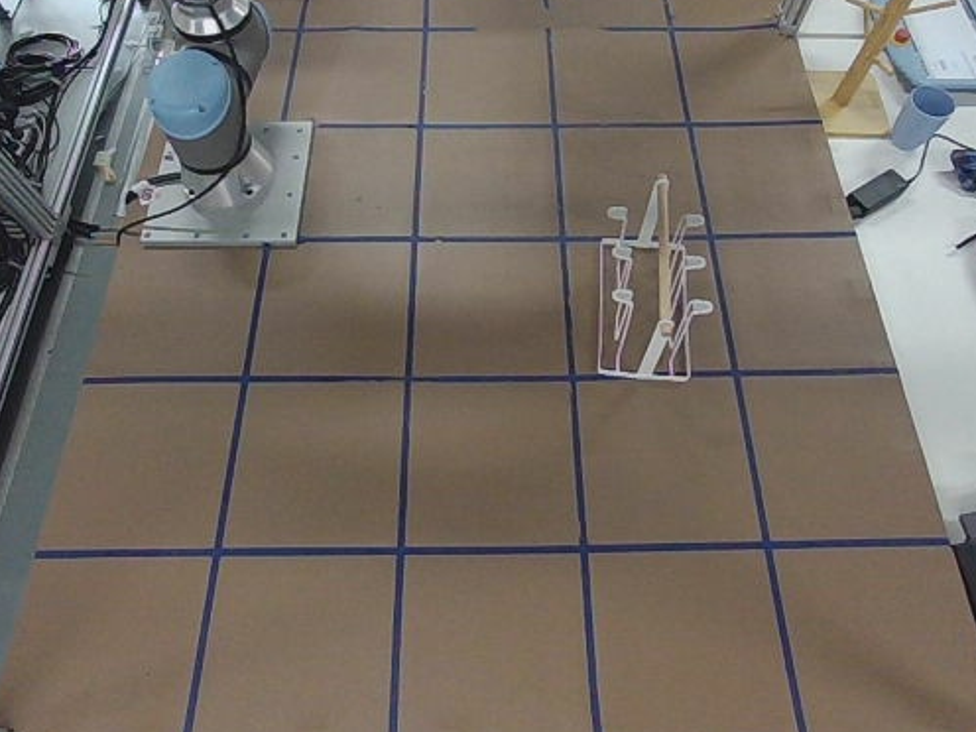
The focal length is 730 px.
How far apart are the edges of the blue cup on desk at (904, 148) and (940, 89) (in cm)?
12.0
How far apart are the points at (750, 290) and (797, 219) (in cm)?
16.4
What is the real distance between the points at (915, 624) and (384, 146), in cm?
103.6
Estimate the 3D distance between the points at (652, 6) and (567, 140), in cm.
39.0
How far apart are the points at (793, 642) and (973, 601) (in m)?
0.24
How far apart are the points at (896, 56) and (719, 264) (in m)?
0.68
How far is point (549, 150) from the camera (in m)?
1.27
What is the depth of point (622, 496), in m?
0.98
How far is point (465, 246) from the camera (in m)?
1.18
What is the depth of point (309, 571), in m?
0.93
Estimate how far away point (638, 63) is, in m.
1.38
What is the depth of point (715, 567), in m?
0.93
